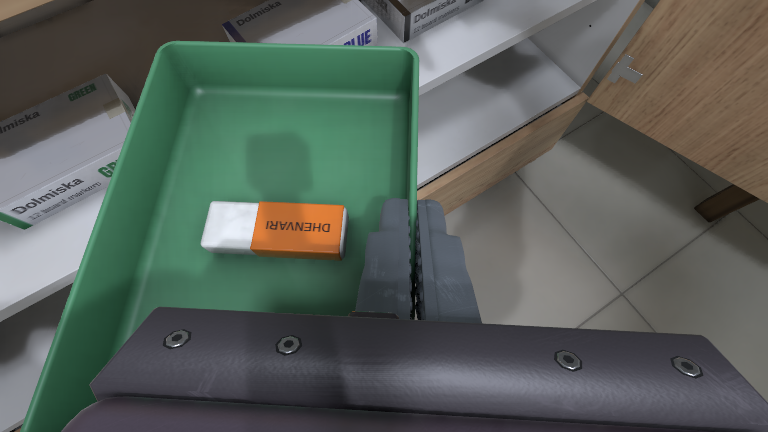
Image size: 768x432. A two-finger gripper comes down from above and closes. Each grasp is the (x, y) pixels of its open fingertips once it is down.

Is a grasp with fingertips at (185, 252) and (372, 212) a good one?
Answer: No

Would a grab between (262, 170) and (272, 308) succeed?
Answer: Yes

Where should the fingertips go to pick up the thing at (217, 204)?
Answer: [[272, 283], [287, 188]]

